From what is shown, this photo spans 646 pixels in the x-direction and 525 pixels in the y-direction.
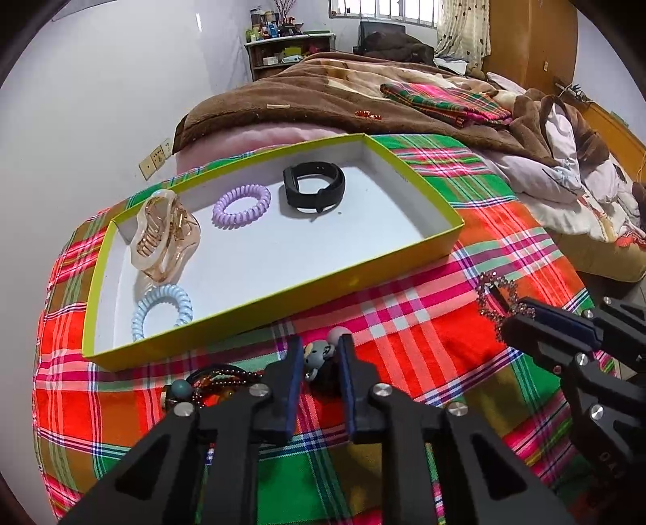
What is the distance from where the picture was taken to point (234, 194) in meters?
0.22

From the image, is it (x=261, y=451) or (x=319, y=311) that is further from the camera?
(x=319, y=311)

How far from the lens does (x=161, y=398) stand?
107mm

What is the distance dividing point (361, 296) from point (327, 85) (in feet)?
1.86

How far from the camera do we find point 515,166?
13.89 inches

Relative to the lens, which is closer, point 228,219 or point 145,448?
point 145,448

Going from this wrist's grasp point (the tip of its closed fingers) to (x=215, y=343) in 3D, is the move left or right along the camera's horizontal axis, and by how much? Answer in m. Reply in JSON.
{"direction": "left", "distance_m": 0.065}

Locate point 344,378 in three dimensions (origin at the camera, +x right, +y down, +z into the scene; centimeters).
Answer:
(0.9, 3.8, 8.9)

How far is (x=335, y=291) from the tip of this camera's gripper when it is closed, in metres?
0.03

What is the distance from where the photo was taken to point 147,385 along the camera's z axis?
126 millimetres

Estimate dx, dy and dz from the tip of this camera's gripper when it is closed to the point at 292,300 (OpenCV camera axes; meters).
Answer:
(-0.015, -0.023, 0.004)

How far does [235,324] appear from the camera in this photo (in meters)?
0.13

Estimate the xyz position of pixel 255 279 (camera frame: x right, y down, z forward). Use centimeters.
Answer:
(-4.4, 0.1, 16.7)

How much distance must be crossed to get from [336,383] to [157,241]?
0.555 ft

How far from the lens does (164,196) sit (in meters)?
0.18

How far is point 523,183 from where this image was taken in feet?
1.19

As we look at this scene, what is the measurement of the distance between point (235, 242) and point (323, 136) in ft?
0.90

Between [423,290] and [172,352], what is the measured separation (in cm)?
16.9

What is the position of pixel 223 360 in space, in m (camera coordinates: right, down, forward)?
(-0.059, 0.050, 0.138)

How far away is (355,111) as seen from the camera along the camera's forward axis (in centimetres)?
43.1

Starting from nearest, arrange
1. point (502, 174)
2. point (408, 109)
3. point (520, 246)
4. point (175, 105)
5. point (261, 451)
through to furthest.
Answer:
1. point (261, 451)
2. point (520, 246)
3. point (502, 174)
4. point (408, 109)
5. point (175, 105)

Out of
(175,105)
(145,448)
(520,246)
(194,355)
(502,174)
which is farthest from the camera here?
(175,105)

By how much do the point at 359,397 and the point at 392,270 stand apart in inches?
3.70

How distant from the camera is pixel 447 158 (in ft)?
0.84

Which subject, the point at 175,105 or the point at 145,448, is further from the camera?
the point at 175,105

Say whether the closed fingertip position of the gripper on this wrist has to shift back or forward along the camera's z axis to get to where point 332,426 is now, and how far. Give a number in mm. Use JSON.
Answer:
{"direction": "back", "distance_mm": 18}

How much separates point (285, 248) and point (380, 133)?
32.1cm
